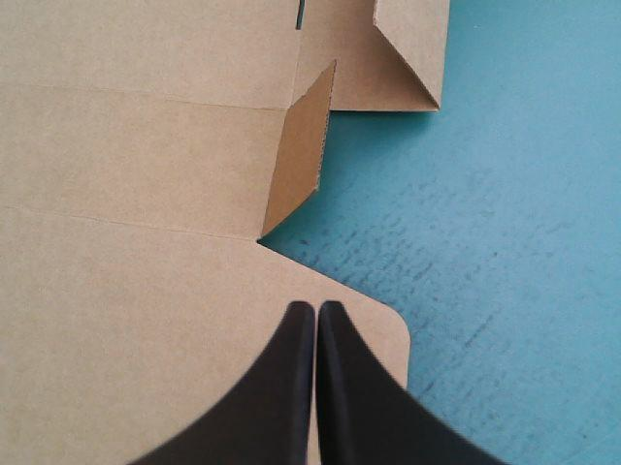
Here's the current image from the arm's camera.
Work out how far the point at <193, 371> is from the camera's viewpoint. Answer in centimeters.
30.2cm.

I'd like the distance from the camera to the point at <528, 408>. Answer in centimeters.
28.3cm.

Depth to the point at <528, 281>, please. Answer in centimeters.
29.9cm.

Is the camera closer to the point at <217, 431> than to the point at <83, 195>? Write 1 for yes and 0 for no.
1

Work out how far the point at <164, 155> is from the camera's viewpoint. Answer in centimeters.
33.8cm.

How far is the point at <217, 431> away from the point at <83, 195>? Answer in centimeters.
31.0cm.

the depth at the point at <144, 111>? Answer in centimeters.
34.7cm.

